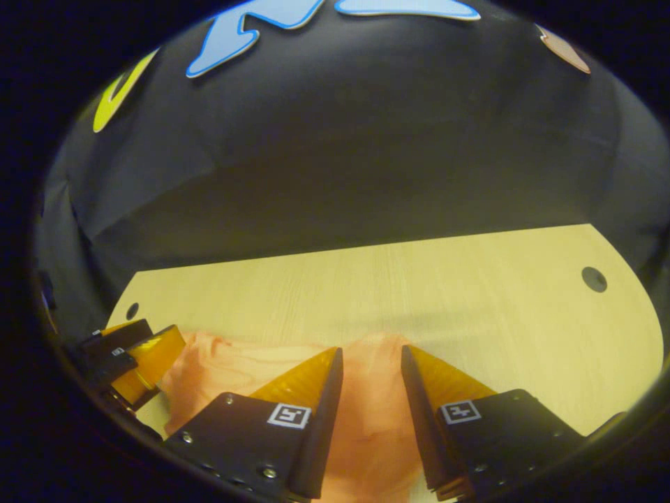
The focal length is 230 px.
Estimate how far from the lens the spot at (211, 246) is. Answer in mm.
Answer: Around 411 mm.
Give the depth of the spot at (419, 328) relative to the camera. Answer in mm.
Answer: Around 215 mm.
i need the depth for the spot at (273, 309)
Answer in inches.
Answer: Around 11.5 in.
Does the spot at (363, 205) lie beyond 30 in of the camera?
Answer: No.
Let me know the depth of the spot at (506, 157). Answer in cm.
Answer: Around 22.2 cm.
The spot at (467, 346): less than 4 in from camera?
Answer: No.
